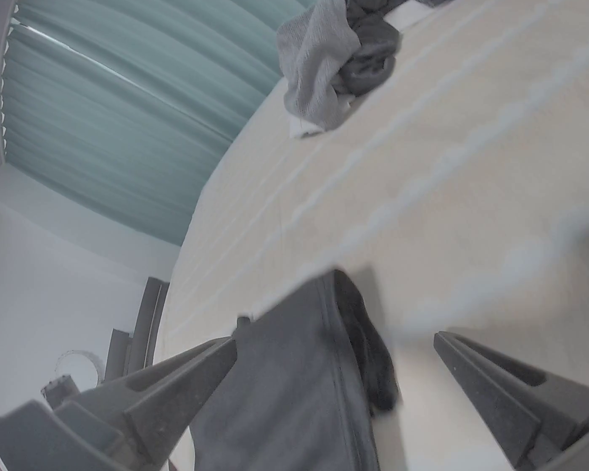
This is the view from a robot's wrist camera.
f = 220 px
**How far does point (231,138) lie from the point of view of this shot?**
151.6 centimetres

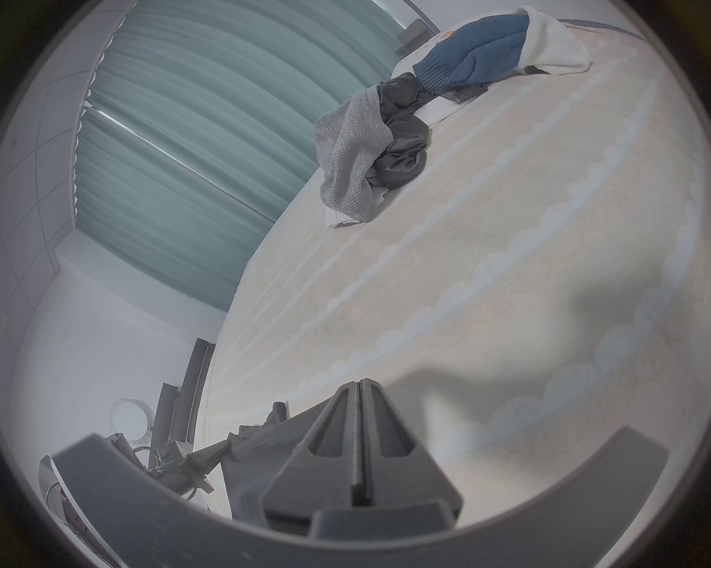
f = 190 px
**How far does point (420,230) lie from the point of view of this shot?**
16.5 centimetres

